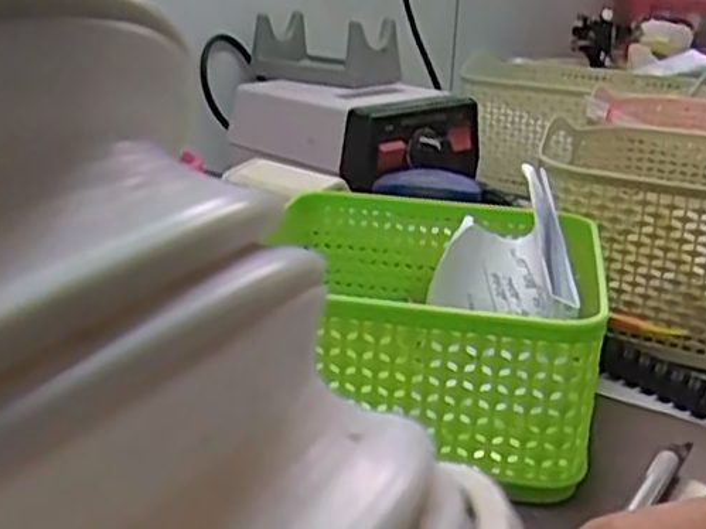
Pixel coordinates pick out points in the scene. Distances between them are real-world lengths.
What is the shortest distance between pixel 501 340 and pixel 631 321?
143mm

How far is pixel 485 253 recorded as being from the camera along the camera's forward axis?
1.205 ft

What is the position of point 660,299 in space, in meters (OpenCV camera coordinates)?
(0.133, 0.015, 0.396)

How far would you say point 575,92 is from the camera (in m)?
0.622

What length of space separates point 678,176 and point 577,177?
0.411ft

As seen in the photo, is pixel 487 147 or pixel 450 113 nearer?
pixel 450 113

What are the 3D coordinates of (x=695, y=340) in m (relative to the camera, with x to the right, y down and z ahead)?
(0.148, 0.033, 0.394)

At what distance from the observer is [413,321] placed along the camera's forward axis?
0.939 ft

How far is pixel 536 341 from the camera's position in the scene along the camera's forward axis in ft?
0.914

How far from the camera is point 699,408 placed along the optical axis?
1.191 ft

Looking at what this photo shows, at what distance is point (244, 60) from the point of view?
26.24 inches

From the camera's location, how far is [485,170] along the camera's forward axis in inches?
27.15

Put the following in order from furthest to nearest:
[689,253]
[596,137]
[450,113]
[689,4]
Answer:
[689,4], [450,113], [596,137], [689,253]

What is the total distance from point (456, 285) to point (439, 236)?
0.061 m

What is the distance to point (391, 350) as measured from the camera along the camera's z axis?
292 millimetres

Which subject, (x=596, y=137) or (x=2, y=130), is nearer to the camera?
(x=596, y=137)

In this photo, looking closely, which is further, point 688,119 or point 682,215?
point 688,119

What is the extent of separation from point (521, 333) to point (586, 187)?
14.0 centimetres

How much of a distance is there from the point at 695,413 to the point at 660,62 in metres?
0.651

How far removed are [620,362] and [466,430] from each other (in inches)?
5.09

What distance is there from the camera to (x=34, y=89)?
61.5cm

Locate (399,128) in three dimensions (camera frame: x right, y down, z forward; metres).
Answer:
(0.029, -0.083, 0.556)

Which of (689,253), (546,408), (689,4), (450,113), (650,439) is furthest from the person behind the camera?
(689,4)
